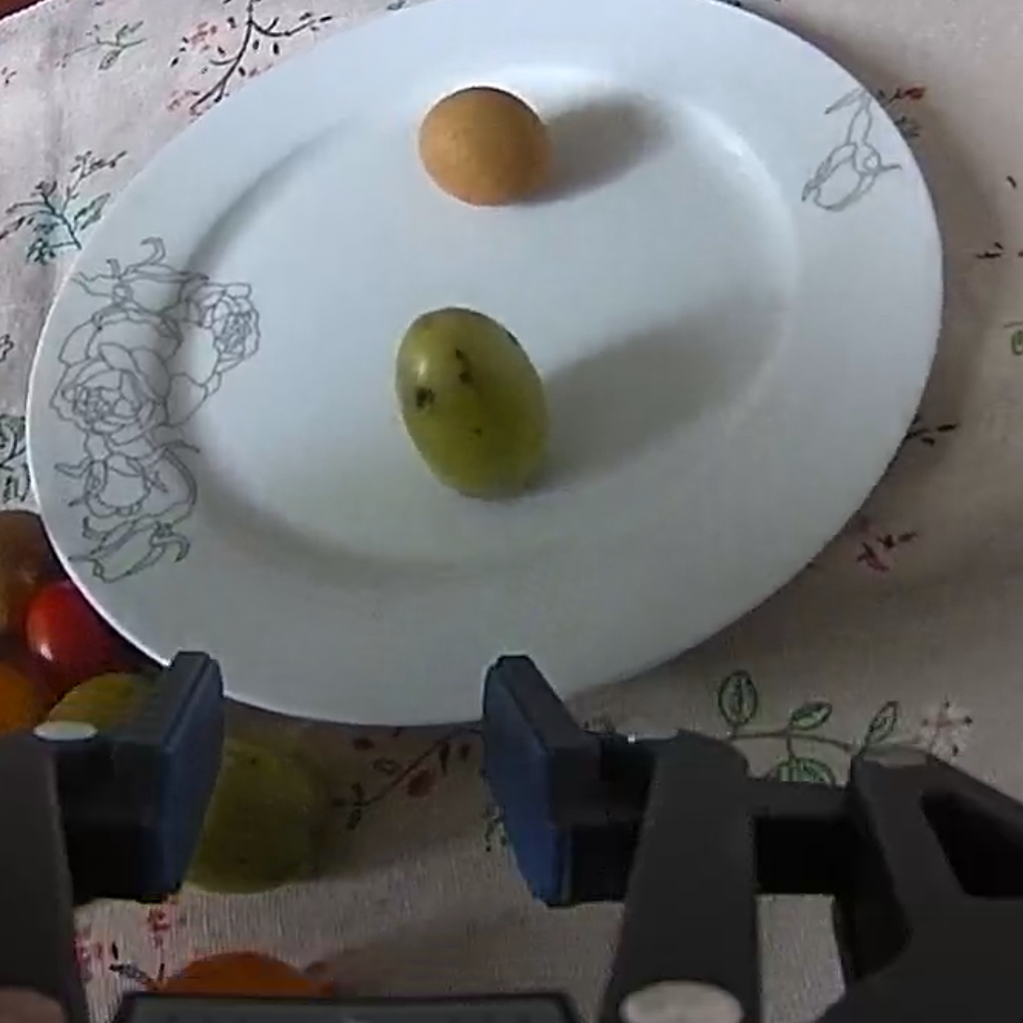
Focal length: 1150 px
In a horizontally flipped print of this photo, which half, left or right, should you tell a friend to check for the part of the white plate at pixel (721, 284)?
left
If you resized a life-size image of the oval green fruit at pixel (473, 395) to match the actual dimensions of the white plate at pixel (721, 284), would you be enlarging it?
yes
